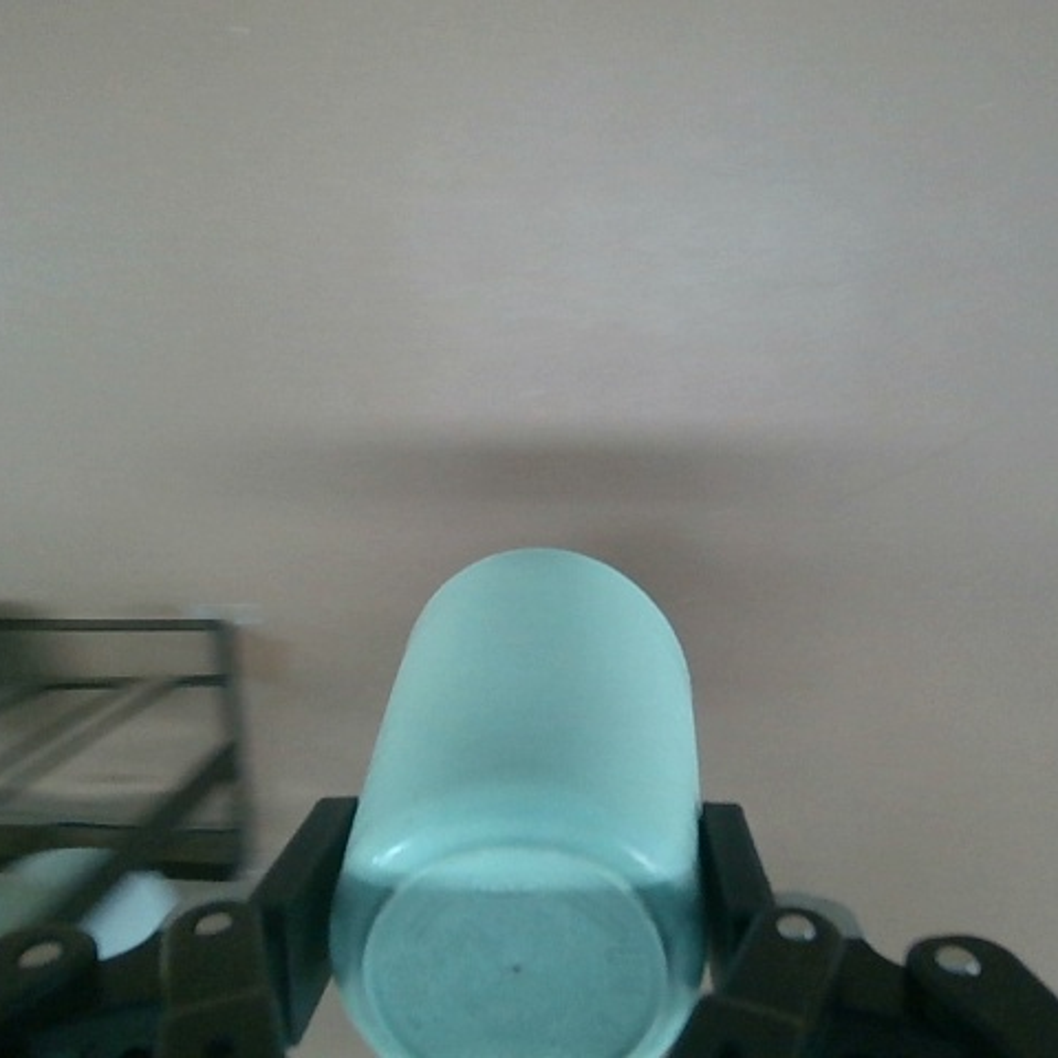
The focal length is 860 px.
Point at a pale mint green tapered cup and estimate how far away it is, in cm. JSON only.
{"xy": [514, 915], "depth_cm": 12.2}
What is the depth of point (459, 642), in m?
0.18
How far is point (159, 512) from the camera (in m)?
0.39
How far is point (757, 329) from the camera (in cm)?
36.8
